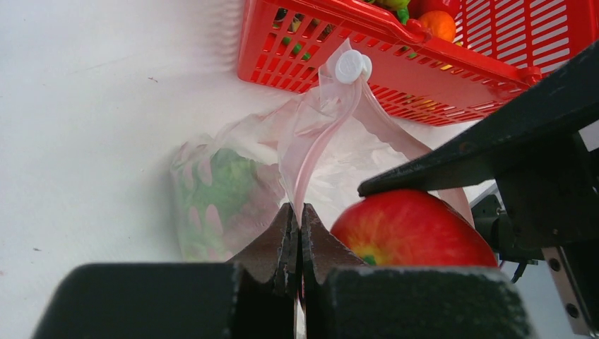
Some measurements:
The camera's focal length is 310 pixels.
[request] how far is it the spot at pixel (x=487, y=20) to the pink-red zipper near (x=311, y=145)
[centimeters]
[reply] Roughly 54cm in a straight line.
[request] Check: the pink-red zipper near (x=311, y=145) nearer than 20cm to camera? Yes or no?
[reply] yes
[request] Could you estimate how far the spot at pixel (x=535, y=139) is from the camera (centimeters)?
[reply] It's roughly 11cm from the lens.
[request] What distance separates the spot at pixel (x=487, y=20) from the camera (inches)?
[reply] The depth is 20in.
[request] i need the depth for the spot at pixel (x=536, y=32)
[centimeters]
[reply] 45cm.
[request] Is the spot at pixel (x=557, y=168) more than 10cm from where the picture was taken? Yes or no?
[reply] yes
